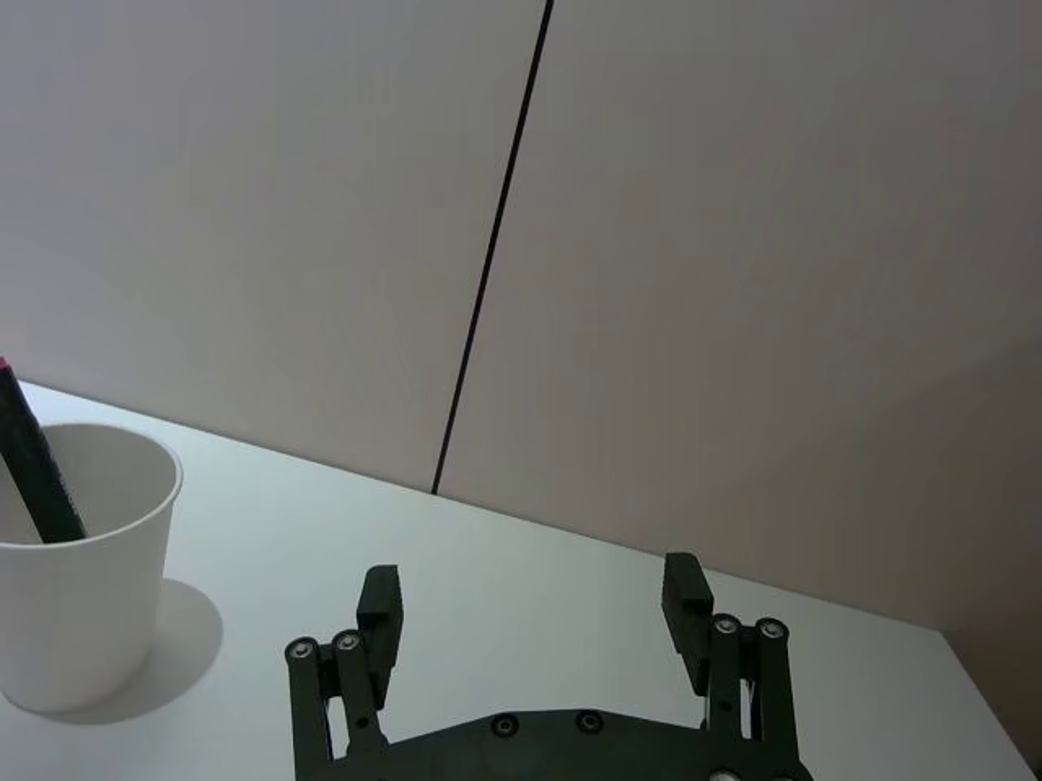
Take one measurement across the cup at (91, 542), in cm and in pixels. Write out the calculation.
Physical span ≈ 13.3 cm
Opposite edges: (91, 425), (91, 703)
Span in the image = 703 − 425 = 278 px
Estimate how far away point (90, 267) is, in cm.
46.4
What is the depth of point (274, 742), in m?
0.315
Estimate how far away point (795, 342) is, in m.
0.428
